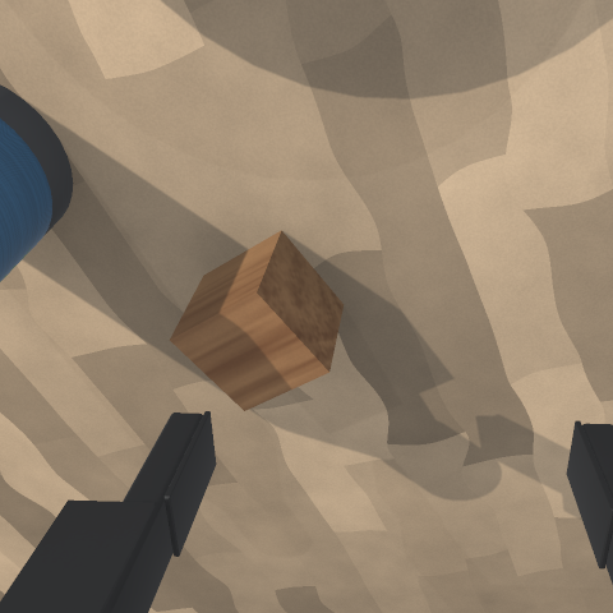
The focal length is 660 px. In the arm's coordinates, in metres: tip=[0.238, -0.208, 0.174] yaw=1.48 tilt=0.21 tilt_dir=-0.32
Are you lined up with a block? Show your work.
Block: pixel (261, 323)
Spot straight below the gripper: (405, 287)
Error right in the picture ≈ -0.044 m
Error up in the picture ≈ 0.010 m (measured parallel to the ground, though from here the point appears below the landing spot)
Picture right, in the arm's axes = (cos(yaw), sin(yaw)) = (cos(1.48), sin(1.48)) = (0.091, 0.996)
Picture up, in the arm's axes = (-sin(yaw), cos(yaw)) = (-0.996, 0.091)
Move = error right × picture right + error up × picture up = -0.044 × (0.091, 0.996) + 0.010 × (-0.996, 0.091) = (-0.014, -0.043) m
Goal = tip + move = (0.238, -0.208) + (-0.014, -0.043) = (0.224, -0.251) m
Distance to move = √((-0.014)² + (-0.043)²) = 0.045 m
Lined up (within 0.02 m)? 0.045 ≥ 0.02, so no
